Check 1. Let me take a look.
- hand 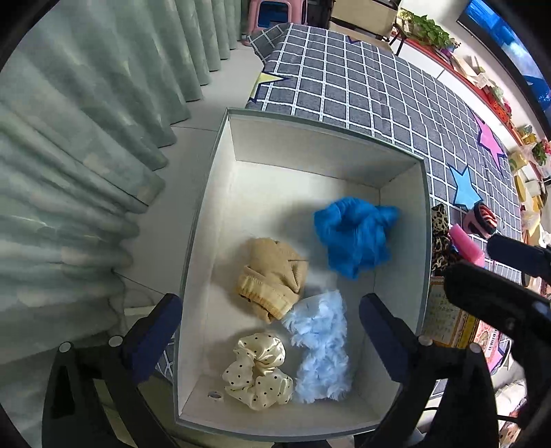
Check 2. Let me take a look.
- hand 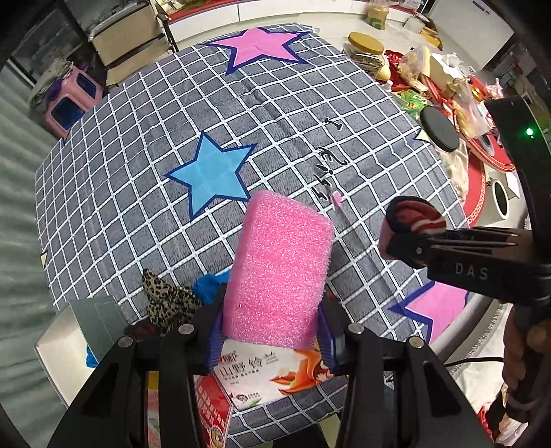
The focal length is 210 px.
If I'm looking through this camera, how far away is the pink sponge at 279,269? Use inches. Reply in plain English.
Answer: Somewhere near 3.6 inches.
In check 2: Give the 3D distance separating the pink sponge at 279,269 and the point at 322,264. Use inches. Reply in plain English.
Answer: Best guess: 0.9 inches.
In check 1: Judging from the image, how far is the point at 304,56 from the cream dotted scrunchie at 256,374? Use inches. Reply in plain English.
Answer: About 19.9 inches apart.
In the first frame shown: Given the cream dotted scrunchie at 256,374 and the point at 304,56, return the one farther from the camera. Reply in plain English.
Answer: The point at 304,56.
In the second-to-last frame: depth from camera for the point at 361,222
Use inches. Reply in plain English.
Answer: Looks like 7.6 inches.
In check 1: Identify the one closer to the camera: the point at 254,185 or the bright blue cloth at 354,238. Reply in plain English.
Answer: The bright blue cloth at 354,238 is nearer the lens.
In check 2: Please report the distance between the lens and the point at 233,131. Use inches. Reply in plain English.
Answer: The depth is 11.3 inches.
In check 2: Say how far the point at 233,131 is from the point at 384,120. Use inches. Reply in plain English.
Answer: Close to 10.2 inches.
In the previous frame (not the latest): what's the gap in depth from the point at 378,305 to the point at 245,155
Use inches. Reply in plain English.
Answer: About 6.0 inches.
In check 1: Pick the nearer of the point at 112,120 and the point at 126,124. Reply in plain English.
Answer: The point at 112,120 sits closer.
